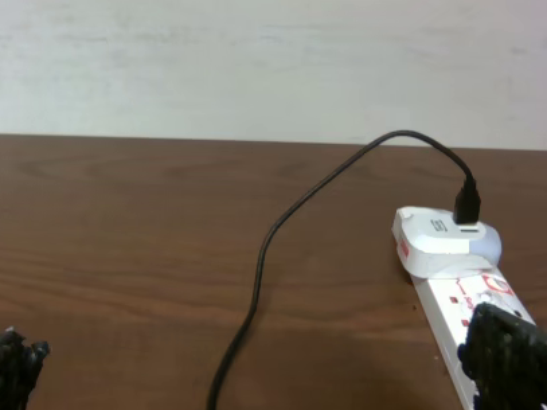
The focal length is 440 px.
distant one of the spot at pixel column 19, row 202, the spot at pixel column 370, row 332:
the spot at pixel column 19, row 202
front-most of the spot at pixel column 94, row 336, the spot at pixel column 152, row 184:
the spot at pixel column 94, row 336
less depth (the spot at pixel column 495, row 31 vs the spot at pixel column 256, row 324):
the spot at pixel column 256, row 324
the spot at pixel column 311, row 260 z distance from camera:
0.40 m
distance the spot at pixel column 94, row 336 to the spot at pixel column 370, row 332:
0.20 m
true distance the spot at pixel column 256, row 324 to the spot at pixel column 152, row 184:
0.25 m
